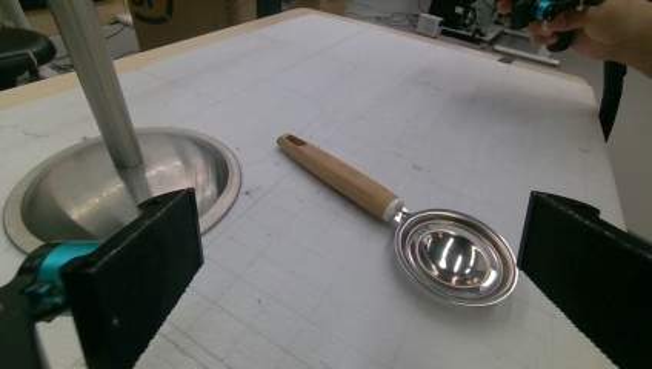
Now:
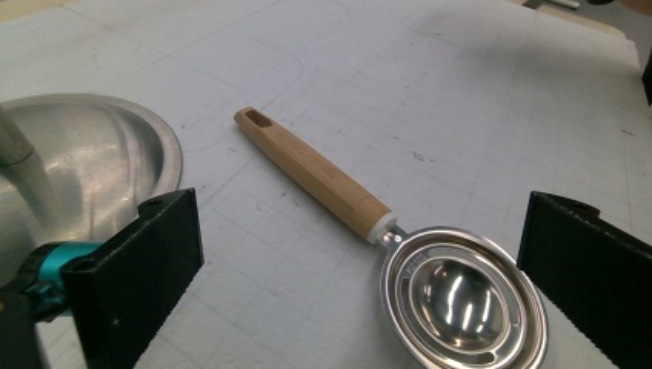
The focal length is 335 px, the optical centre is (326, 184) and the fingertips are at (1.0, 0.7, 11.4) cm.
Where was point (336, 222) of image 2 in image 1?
[358, 210]
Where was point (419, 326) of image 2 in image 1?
[423, 271]
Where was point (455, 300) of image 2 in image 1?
[449, 253]
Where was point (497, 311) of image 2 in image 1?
[480, 259]
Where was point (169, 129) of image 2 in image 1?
[229, 150]
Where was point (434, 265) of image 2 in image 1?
[433, 234]
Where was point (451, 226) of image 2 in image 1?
[445, 209]
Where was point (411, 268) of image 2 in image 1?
[416, 236]
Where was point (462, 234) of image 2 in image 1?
[454, 215]
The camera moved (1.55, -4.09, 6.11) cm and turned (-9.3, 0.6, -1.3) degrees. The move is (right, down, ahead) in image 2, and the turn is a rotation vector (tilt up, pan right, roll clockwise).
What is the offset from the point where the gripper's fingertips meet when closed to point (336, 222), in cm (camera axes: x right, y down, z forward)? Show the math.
Match in image 1: (358, 210)
Lens distortion: small
With the camera's turn undone = (358, 210) rotated by (9.3, -0.6, 1.3) degrees = (354, 156)
Parallax in y = 156 - 222 = -66 px
Pixels from centre = 156 - 184 = -28 px
Depth = (focal length × move down - pixels from centre × move ahead) / parallax = (335 × (-4.09) - (-28) × 6.11) / (-66) = (-1370.15 - (-171.08)) / (-66) = -1199.07 / (-66) = 18.2 cm
Right of the camera = (x - centre x) × depth / focal length = (336 - 326) × 18.2 / 335 = 0.5 cm
Down from the camera = (y - centre y) × depth / focal length = (222 - 184) × 18.2 / 335 = 2.1 cm
From the fingertips = (right, down, depth) - fingertips = (0.5, 2.1, 18.2) - (1.0, 0.7, 11.4) = (-0.5, 1.4, 6.8) cm
Between the fingers? no
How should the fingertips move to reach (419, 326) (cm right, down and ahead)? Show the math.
Match in image 1: (423, 271)
Lens distortion: small
With the camera's turn undone = (423, 271) rotated by (9.3, -0.6, 1.3) degrees = (415, 217)
Parallax in y = 217 - 326 = -109 px
Pixels from centre = 217 - 184 = 33 px
Depth = (focal length × move down - pixels from centre × move ahead) / parallax = (335 × (-4.09) - 33 × 6.11) / (-109) = (-1370.15 - 201.63) / (-109) = -1571.78 / (-109) = 14.4 cm
Right of the camera = (x - centre x) × depth / focal length = (419 - 326) × 14.4 / 335 = 4.0 cm
Down from the camera = (y - centre y) × depth / focal length = (326 - 184) × 14.4 / 335 = 6.1 cm
From the fingertips = (right, down, depth) - fingertips = (4.0, 6.1, 14.4) - (1.0, 0.7, 11.4) = (3.0, 5.4, 3.0) cm
Between the fingers? no
